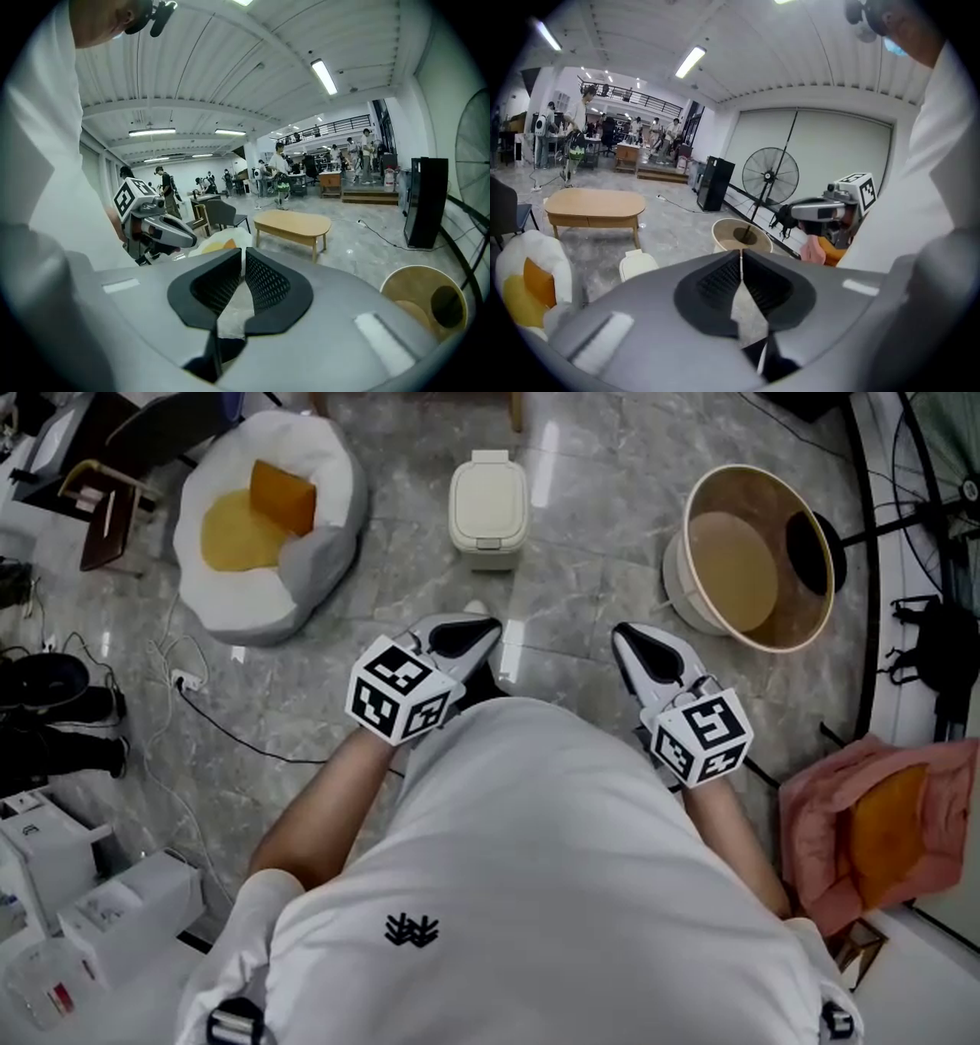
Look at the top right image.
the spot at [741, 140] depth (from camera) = 2.9 metres.
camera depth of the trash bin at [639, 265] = 0.5 metres.
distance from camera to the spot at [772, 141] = 2.3 metres.
